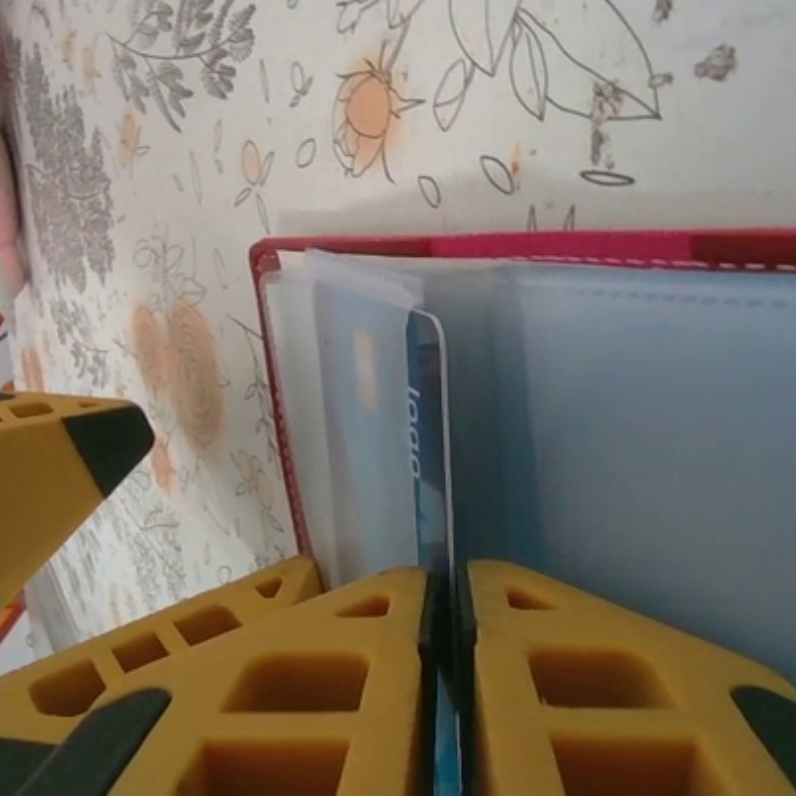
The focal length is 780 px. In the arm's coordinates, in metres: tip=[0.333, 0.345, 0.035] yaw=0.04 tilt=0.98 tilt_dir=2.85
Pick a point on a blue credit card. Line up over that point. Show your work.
Blue credit card: at (426, 440)
Spot straight below the gripper: (550, 563)
Error right in the picture ≈ -0.008 m
Error up in the picture ≈ 0.017 m
Picture right, in the arm's axes = (cos(yaw), sin(yaw)) = (cos(0.04), sin(0.04)) = (0.999, 0.040)
Picture up, in the arm's axes = (-sin(yaw), cos(yaw)) = (-0.040, 0.999)
Move = error right × picture right + error up × picture up = -0.008 × (0.999, 0.040) + 0.017 × (-0.040, 0.999) = (-0.009, 0.017) m
Goal = tip + move = (0.333, 0.345) + (-0.009, 0.017) = (0.324, 0.362) m
Distance to move = √((-0.009)² + 0.017²) = 0.019 m
Lined up to begin with (within 0.02 m)? 0.019 < 0.02, so yes
